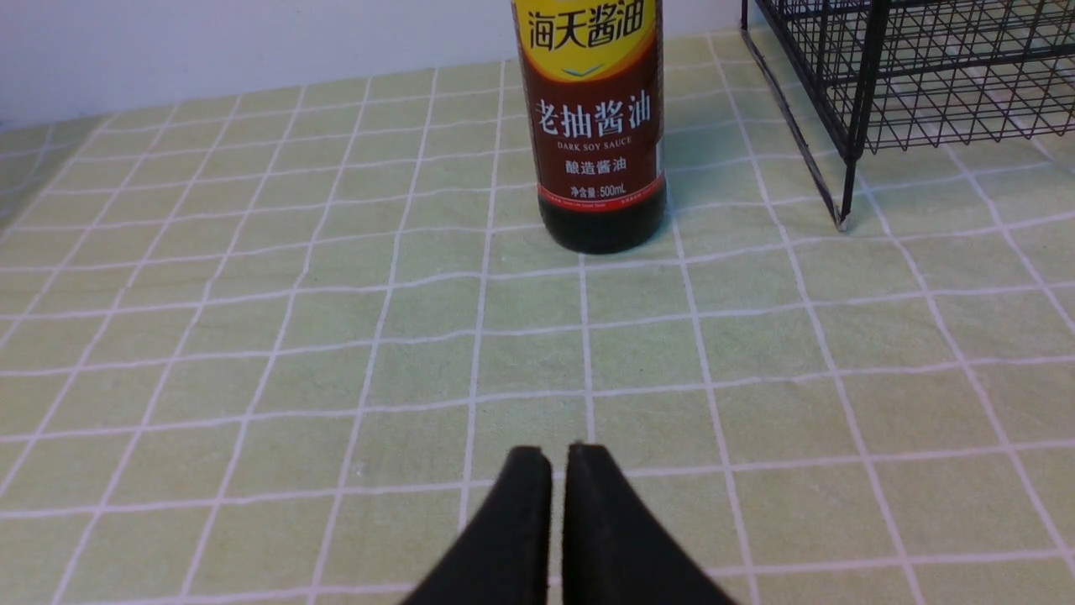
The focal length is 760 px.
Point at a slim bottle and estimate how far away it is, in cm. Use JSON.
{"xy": [591, 40], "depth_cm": 28.5}
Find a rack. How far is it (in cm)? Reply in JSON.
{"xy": [987, 86], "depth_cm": 44.0}
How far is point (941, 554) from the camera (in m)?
0.242
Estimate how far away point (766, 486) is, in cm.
26.6
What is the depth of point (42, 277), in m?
0.403
